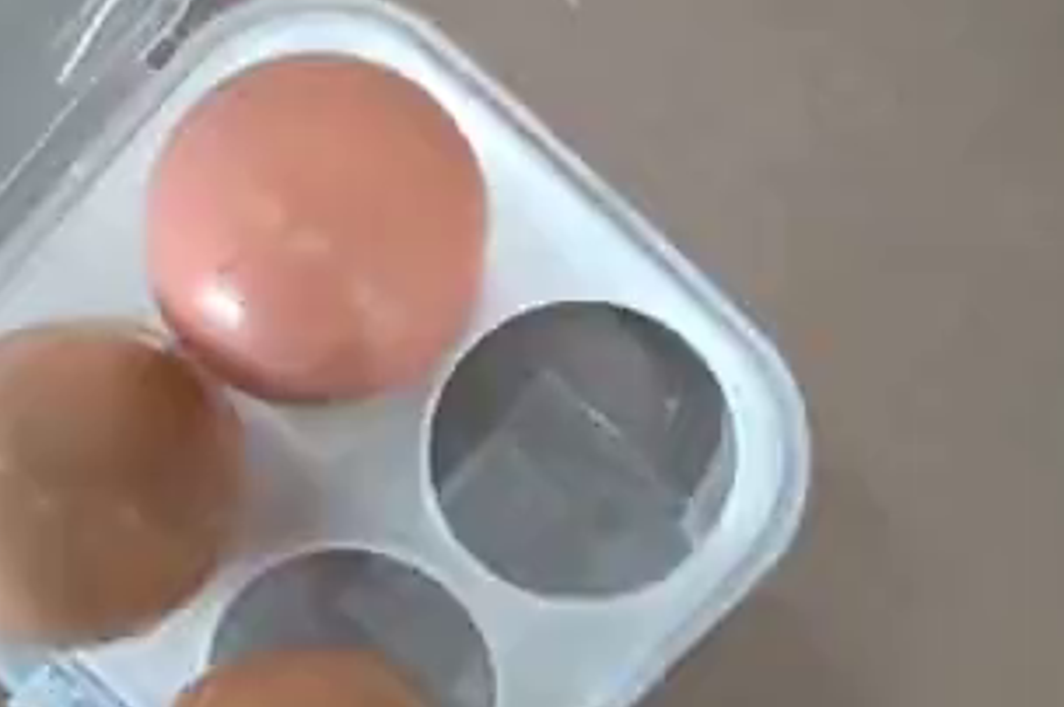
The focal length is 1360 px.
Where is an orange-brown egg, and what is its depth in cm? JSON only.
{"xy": [71, 470], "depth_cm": 15.9}
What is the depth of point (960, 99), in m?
0.20
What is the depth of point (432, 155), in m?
0.16
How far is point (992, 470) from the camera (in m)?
0.21
